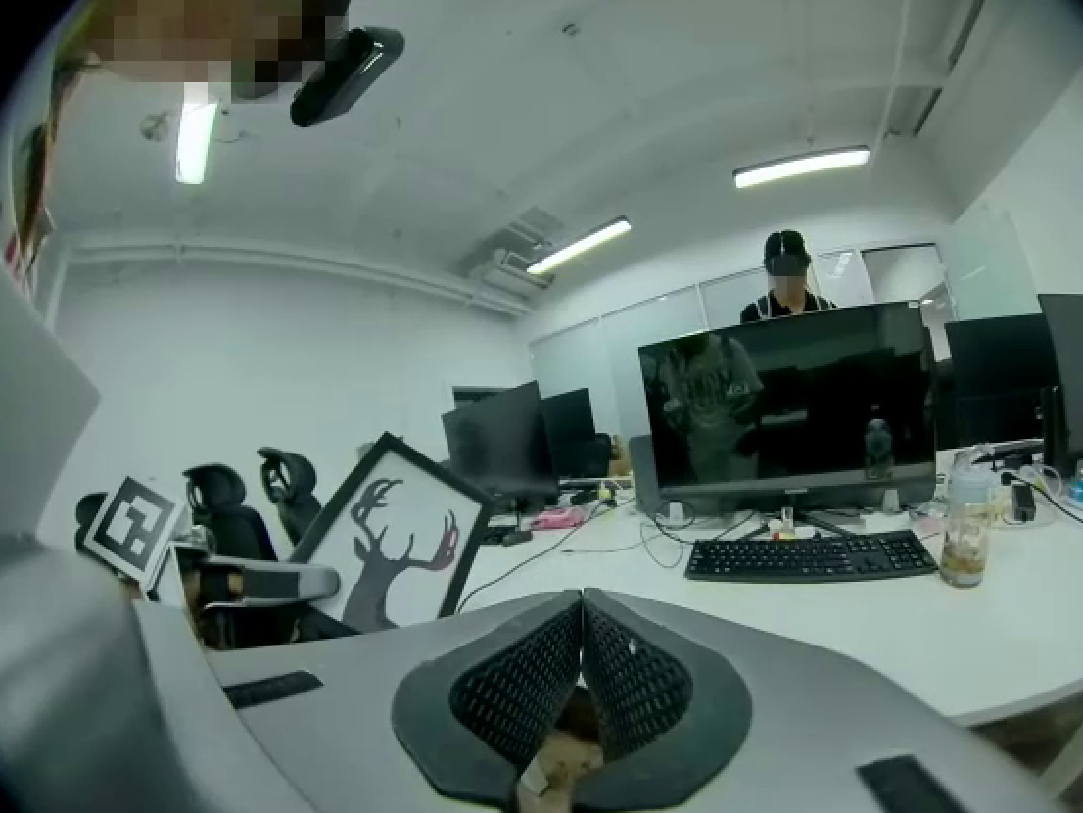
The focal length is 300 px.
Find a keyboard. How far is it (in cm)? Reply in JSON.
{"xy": [796, 563], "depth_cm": 42.0}
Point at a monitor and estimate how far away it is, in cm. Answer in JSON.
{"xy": [496, 437], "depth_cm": 100.9}
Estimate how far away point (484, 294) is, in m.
3.326
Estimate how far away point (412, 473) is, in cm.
28.6
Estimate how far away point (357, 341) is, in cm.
247.7
